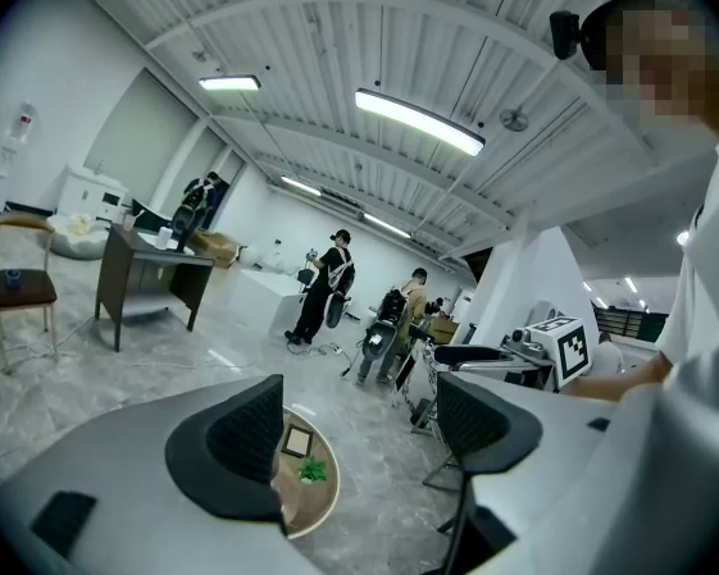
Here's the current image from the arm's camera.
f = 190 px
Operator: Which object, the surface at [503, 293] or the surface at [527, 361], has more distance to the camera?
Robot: The surface at [503, 293]
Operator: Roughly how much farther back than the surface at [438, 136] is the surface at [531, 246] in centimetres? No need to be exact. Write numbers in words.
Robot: Forty-four centimetres
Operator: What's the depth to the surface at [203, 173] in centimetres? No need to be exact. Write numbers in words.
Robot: Three hundred forty-four centimetres
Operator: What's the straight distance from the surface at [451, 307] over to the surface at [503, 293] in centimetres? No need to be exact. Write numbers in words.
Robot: Three hundred nineteen centimetres
